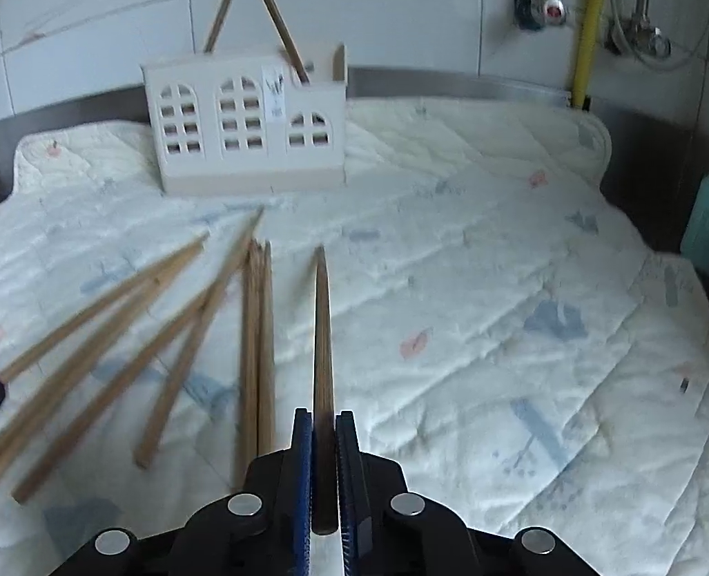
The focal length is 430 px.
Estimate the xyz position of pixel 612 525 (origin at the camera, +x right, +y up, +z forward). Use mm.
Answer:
(113, -97, 135)

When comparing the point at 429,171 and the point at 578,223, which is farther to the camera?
the point at 429,171

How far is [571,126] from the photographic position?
411 mm

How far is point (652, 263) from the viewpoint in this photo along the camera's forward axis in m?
0.299

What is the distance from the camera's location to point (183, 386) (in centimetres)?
20.0

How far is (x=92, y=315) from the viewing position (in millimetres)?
242

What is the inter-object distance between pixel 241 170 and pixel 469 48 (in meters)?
0.288

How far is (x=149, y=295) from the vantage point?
0.260 metres

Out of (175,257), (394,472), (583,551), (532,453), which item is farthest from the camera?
(175,257)

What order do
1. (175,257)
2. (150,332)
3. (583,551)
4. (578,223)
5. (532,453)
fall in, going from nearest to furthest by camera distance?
1. (583,551)
2. (532,453)
3. (150,332)
4. (175,257)
5. (578,223)

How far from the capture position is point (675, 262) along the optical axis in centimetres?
28.6

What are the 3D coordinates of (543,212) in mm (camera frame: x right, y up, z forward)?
(187, 76, 386)

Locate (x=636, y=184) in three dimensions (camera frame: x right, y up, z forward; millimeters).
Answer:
(366, 138, 450)

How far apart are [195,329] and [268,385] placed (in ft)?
0.218

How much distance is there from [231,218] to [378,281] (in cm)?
15.4

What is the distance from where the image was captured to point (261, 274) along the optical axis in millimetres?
275

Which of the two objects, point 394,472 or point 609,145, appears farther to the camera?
point 609,145

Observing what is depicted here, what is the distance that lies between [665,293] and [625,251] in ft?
0.227

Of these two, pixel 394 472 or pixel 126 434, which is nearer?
pixel 394 472

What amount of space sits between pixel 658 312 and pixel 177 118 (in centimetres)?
44.0

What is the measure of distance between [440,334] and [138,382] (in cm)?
16.8

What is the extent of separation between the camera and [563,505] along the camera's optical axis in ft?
0.484

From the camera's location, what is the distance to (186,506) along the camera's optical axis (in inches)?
5.75
